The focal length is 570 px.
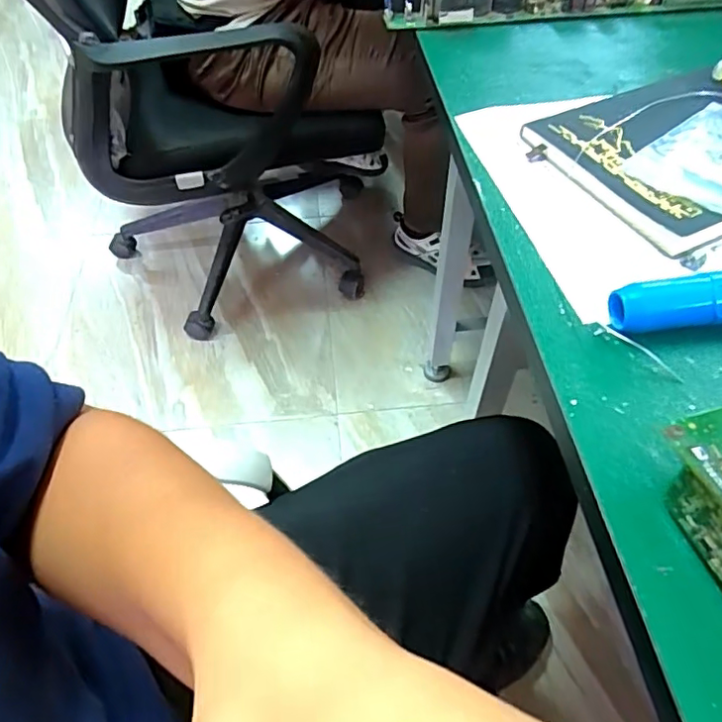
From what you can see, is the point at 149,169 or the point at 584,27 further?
the point at 149,169

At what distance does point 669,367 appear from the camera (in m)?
0.287

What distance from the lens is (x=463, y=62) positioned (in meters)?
0.487

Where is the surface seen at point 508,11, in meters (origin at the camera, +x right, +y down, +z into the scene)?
(0.145, -0.343, 0.535)

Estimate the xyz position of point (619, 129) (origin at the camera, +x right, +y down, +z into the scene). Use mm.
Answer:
(179, -161, 387)

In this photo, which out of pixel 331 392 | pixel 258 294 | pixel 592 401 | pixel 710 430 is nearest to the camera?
pixel 710 430

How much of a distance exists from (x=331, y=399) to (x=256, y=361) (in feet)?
0.649

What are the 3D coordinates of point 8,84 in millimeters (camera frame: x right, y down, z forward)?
(-1281, -1004, 1968)

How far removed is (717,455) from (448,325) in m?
0.856

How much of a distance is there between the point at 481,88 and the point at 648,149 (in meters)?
0.151

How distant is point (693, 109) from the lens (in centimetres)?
40.2

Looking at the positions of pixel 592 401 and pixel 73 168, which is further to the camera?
pixel 73 168

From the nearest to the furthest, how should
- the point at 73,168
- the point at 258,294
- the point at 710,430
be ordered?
the point at 710,430 → the point at 258,294 → the point at 73,168

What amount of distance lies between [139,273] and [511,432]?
45.47 inches

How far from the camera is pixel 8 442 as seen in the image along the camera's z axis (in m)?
0.252

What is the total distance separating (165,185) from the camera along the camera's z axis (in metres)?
0.950

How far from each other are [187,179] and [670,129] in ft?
2.542

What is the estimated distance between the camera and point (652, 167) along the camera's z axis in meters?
0.356

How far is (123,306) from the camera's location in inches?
53.94

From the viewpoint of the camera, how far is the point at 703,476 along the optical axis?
0.216 m

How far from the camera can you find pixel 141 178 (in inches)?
36.77

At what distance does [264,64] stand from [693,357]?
90.2cm

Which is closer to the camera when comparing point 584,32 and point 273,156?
point 584,32
